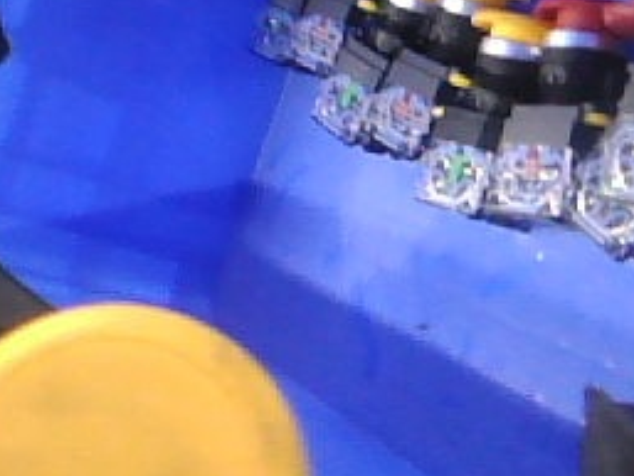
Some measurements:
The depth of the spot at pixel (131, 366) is 4.5 inches.
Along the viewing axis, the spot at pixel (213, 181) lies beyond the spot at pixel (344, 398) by 3.8 inches.
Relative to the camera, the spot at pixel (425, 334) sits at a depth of 17.0 inches.
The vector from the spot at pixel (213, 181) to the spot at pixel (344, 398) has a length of 5.5 inches.
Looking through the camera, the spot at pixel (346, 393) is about 18.0 inches away.
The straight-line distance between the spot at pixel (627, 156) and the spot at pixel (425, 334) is 4.7 inches.
